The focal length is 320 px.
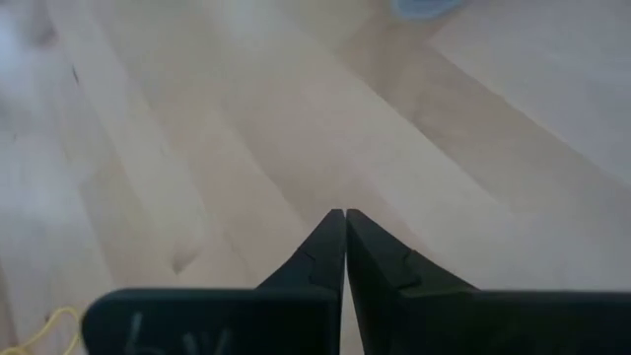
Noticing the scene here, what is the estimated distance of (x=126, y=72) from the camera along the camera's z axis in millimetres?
306

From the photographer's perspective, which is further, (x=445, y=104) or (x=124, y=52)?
(x=124, y=52)

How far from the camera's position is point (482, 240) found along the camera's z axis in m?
0.17

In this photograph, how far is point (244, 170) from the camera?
0.757ft

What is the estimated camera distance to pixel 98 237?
0.829 ft

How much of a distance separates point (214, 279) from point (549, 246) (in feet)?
0.64

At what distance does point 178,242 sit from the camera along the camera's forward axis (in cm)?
22.9

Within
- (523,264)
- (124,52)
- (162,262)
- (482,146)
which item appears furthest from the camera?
(124,52)

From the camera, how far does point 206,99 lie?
26.4cm

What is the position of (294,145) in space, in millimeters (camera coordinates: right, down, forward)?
(-13, -23, 225)

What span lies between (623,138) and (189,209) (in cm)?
26.6

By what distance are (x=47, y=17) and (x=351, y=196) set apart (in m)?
0.44

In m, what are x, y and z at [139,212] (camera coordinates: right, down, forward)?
(-0.135, 0.027, 0.248)

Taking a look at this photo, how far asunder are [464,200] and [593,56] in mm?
112

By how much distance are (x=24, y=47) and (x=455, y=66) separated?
0.48 m

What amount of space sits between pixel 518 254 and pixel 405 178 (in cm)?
7.0

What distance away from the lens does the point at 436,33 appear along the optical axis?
0.717 feet

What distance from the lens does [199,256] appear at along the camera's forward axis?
220mm

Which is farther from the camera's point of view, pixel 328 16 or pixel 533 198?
pixel 328 16

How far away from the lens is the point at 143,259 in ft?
0.77

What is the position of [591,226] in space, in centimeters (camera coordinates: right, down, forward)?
(13.9, 2.4, 15.9)

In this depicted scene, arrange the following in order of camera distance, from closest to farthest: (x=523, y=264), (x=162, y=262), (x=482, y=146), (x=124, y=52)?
(x=523, y=264), (x=482, y=146), (x=162, y=262), (x=124, y=52)
